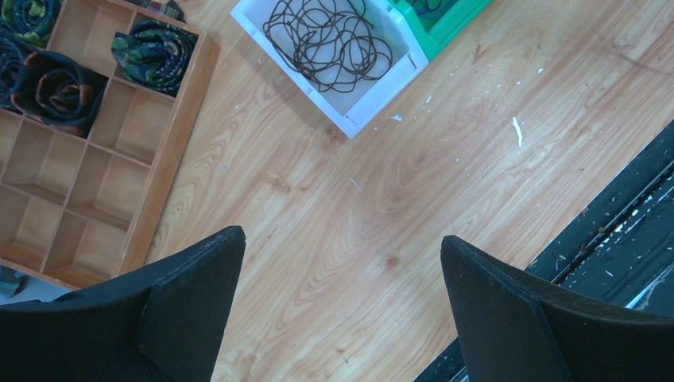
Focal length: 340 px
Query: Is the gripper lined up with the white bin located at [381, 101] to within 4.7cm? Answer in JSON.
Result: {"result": false}
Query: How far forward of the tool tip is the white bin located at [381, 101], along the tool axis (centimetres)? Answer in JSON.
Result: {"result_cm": 24.0}
